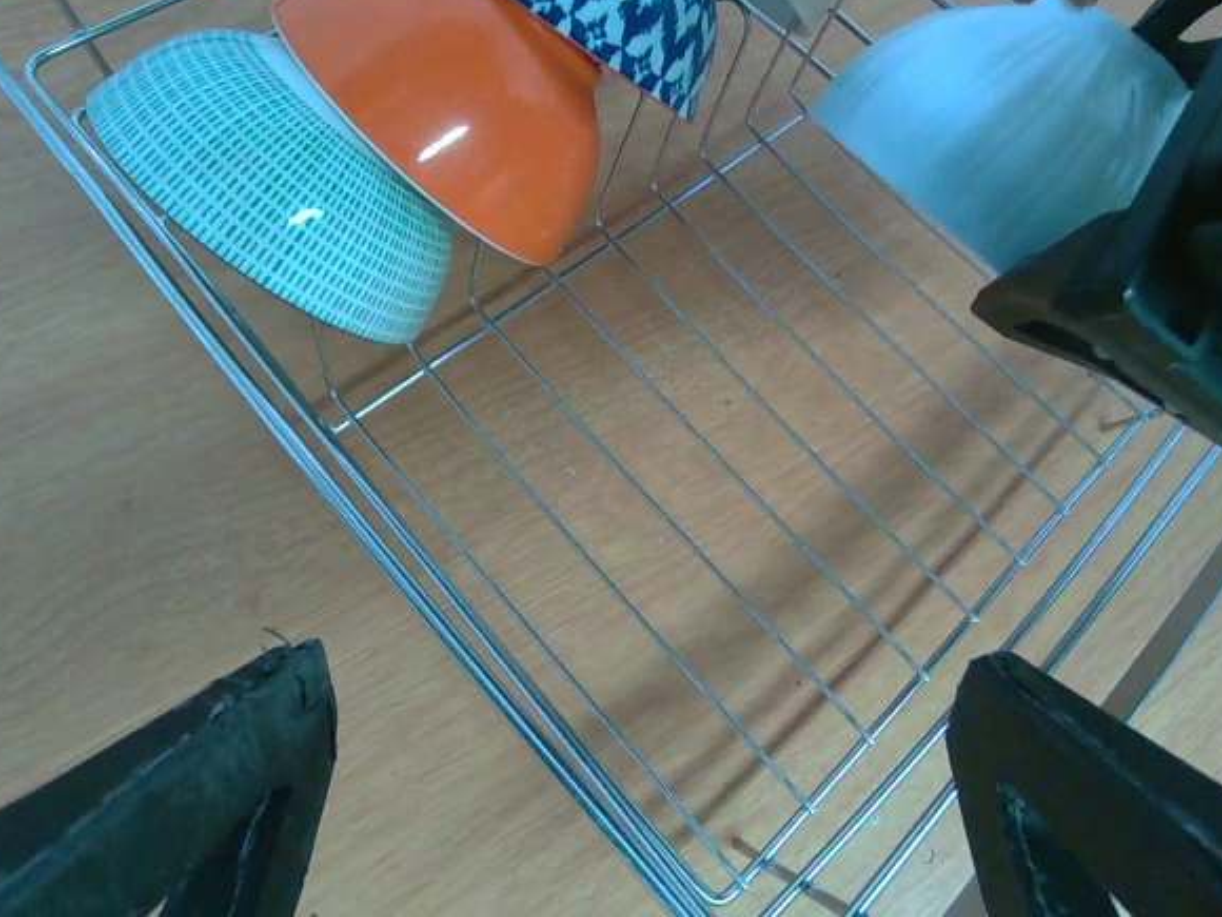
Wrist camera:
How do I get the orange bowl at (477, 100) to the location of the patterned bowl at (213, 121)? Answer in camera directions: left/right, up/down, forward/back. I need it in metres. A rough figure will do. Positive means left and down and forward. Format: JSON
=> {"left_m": 0.06, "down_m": 0.01, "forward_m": -0.02}
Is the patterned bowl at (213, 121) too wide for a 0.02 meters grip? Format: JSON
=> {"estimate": true}
